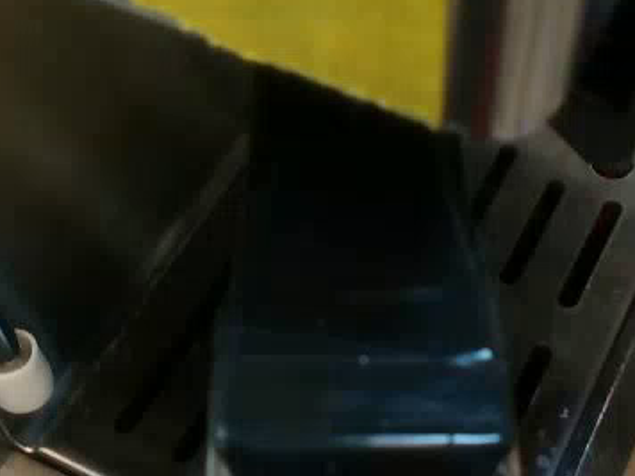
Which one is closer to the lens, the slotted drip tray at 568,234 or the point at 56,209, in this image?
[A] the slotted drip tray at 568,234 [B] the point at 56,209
B
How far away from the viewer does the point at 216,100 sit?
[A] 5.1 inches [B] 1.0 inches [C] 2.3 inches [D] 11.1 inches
D
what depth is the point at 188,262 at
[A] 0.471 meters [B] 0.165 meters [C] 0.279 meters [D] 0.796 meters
C
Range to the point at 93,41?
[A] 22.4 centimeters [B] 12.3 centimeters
A
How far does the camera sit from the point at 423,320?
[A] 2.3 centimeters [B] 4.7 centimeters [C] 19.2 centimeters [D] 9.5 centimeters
D
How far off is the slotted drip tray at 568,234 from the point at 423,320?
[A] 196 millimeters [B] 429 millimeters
A
